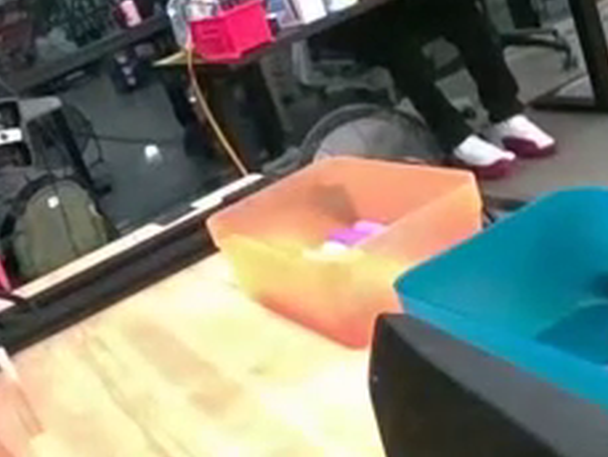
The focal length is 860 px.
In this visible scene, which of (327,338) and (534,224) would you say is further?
(327,338)

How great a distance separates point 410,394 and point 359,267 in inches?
17.39

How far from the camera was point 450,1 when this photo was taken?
3.284m

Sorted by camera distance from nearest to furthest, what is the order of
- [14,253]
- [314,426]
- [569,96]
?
1. [314,426]
2. [14,253]
3. [569,96]

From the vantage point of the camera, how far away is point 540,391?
0.089 meters

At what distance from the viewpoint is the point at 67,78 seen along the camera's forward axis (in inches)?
144.55

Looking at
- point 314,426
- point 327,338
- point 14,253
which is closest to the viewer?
point 314,426

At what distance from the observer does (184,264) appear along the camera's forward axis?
808mm

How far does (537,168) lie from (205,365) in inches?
103.47

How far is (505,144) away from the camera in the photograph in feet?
10.952

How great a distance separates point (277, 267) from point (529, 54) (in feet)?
12.798

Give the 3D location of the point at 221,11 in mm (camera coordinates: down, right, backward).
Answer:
(-613, -237, -2438)

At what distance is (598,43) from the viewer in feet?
10.833

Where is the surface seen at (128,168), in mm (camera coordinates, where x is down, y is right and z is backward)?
(-268, -790, -3818)

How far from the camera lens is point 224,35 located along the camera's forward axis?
2428mm

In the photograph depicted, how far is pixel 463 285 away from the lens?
0.490 meters

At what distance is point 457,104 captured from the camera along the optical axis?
3629 mm

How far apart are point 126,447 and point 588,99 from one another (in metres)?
3.235

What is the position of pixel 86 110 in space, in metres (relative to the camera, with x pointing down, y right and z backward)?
(-0.524, -0.962, -3.715)

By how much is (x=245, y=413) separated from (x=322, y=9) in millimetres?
2117

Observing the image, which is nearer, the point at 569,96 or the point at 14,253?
the point at 14,253

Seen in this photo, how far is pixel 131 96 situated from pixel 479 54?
4.721ft

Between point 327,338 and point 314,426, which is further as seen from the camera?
point 327,338
